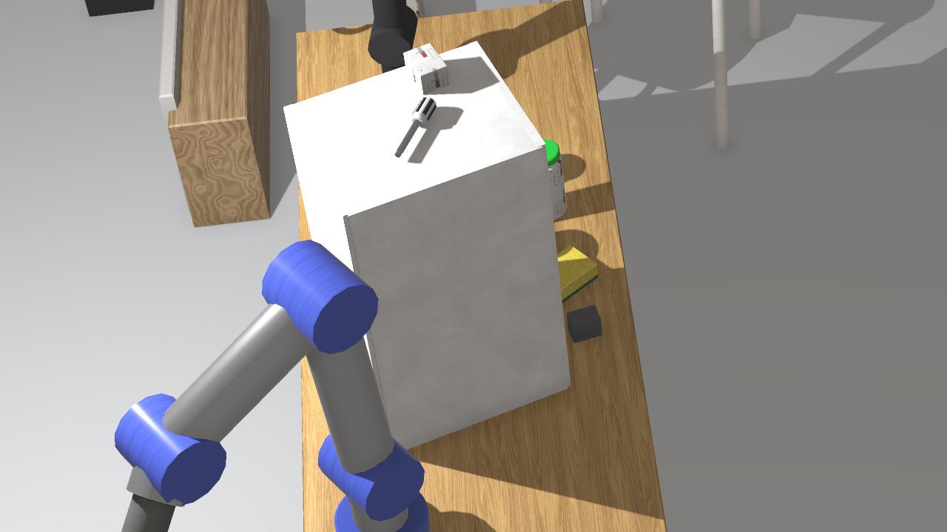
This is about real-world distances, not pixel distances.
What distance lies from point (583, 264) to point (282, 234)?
4.519 ft

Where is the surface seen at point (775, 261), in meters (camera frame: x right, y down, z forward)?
(0.638, -0.009, 4.712)

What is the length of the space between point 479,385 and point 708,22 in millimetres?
2052

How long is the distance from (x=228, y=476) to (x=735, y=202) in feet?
4.13

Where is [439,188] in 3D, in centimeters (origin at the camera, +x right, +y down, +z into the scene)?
(-4.7, -11.0, 314.2)

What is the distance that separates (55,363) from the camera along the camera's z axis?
471.5 cm

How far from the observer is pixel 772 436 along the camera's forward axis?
438.4 centimetres

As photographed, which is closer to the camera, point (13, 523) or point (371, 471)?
point (371, 471)

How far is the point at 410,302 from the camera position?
327.1 centimetres

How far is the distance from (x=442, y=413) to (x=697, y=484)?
1003mm

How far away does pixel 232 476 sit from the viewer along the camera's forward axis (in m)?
4.45

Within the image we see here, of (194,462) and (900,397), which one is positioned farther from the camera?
(900,397)

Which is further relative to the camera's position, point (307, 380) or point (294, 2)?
point (294, 2)

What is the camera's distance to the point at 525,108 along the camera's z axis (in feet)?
13.18

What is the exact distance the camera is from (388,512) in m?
3.26

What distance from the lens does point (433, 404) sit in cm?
344.0

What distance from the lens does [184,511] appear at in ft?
14.43
